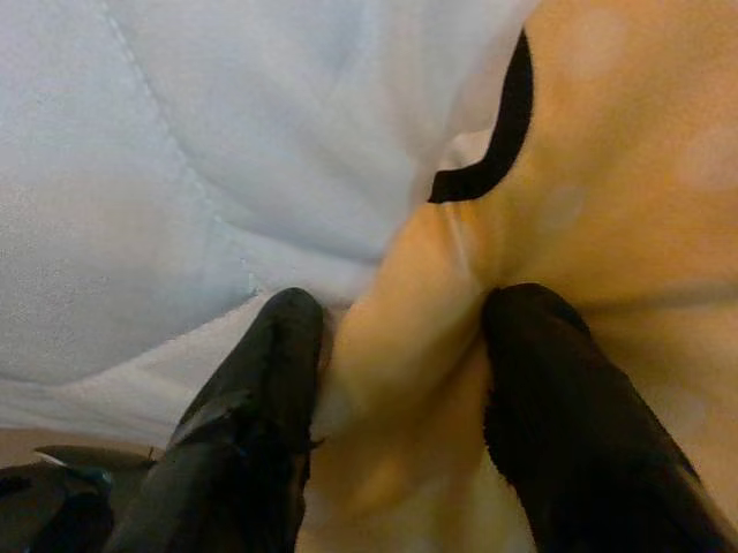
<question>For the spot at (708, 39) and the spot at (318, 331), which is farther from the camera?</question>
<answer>The spot at (318, 331).</answer>
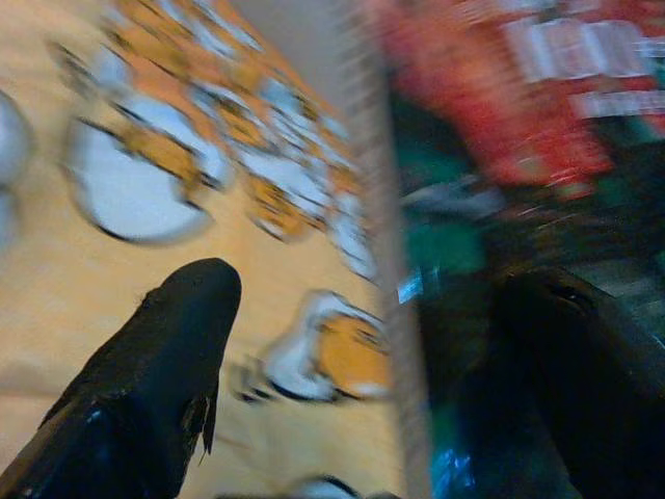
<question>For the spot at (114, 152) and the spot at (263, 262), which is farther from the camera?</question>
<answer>The spot at (263, 262).</answer>
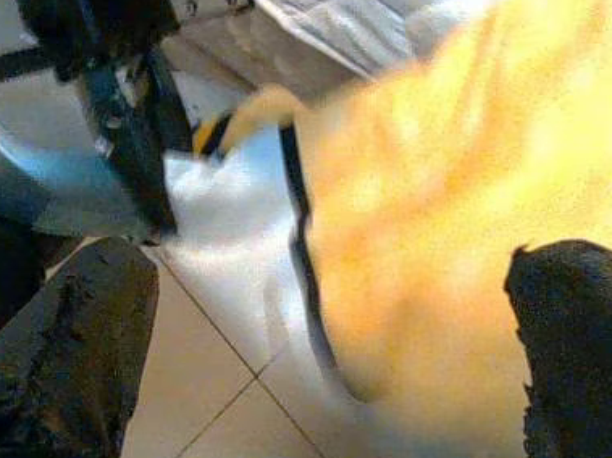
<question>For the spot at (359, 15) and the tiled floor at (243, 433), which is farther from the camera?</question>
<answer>The tiled floor at (243, 433).</answer>
